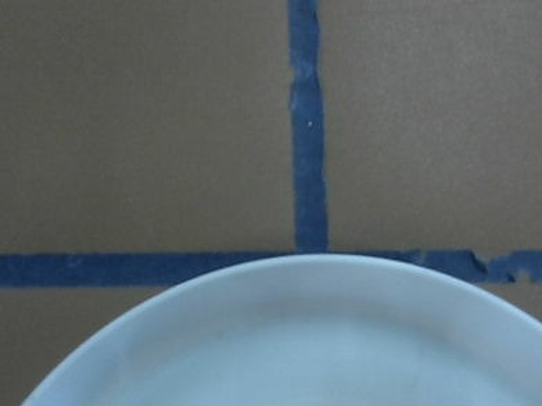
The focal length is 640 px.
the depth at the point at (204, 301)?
From the lens, the point at (204, 301) is about 16.5 centimetres away.
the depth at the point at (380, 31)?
From the lens, the point at (380, 31) is about 20.2 centimetres away.
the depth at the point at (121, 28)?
From the lens, the point at (121, 28) is about 20.2 centimetres away.
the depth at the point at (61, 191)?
From the lens, the point at (61, 191) is about 18.9 centimetres away.
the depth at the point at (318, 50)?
From the lens, the point at (318, 50) is about 20.1 centimetres away.
